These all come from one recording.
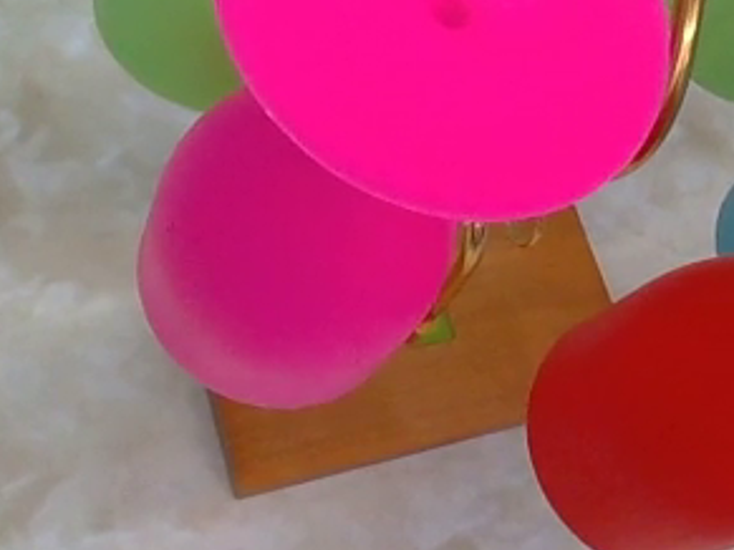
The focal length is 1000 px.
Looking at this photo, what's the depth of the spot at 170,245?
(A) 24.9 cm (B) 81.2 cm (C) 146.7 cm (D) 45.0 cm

A

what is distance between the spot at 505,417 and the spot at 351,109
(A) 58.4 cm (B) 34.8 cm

B

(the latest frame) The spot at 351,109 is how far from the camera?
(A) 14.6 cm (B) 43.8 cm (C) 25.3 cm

A

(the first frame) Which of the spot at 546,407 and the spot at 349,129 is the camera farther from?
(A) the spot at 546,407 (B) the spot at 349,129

A

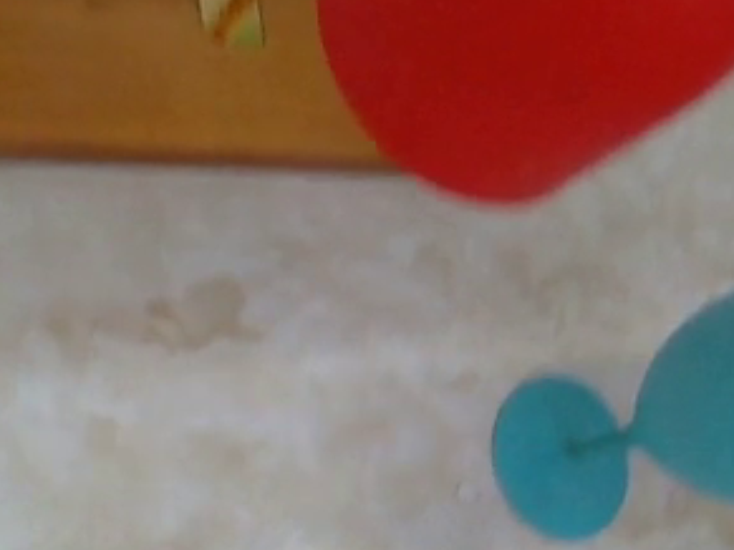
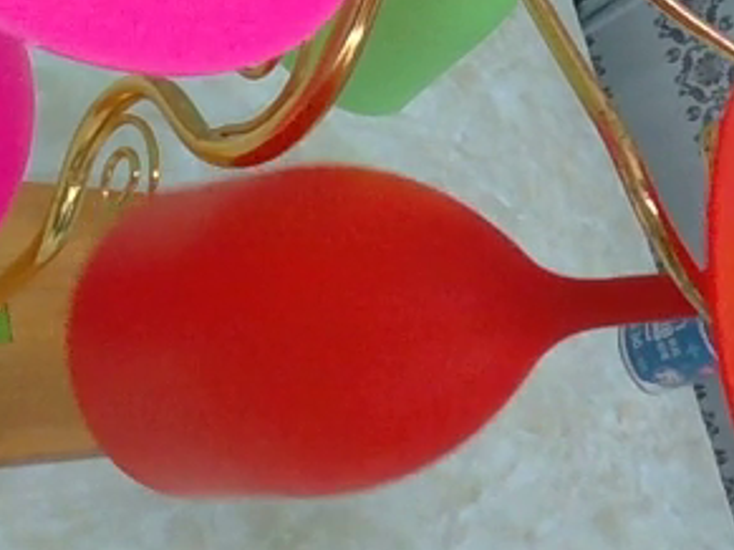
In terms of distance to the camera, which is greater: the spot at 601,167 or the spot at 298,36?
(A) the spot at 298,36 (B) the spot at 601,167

B

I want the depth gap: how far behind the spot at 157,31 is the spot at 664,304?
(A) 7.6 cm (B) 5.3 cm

A

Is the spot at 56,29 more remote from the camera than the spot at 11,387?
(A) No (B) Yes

A

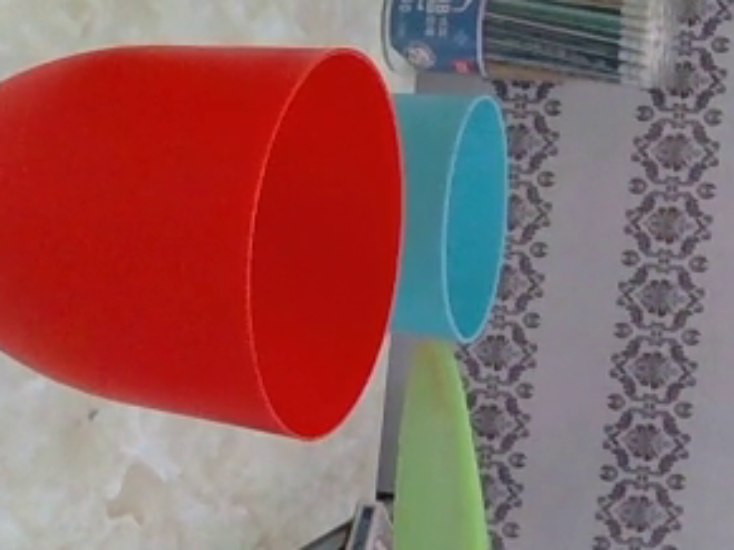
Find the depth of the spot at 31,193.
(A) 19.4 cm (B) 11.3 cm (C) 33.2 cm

A

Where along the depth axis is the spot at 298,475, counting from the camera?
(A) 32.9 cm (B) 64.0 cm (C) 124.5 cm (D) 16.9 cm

B

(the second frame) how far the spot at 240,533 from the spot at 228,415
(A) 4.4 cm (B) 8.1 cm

A

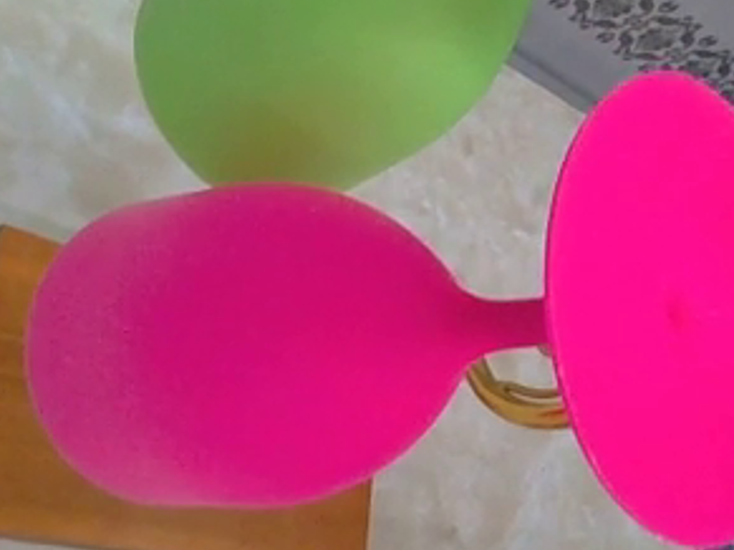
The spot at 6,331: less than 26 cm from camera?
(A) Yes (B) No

B

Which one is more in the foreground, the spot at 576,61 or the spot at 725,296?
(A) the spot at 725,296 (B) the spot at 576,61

A

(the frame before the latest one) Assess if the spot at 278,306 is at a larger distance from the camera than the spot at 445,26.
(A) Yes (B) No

B

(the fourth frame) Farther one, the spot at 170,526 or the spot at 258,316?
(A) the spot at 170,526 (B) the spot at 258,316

A

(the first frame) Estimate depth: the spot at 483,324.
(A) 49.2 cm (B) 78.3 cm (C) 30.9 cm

A

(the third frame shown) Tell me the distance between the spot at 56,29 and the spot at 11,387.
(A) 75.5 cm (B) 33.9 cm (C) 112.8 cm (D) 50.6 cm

B

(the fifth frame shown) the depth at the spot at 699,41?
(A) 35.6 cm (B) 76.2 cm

B

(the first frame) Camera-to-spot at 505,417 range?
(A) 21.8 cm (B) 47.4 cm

B

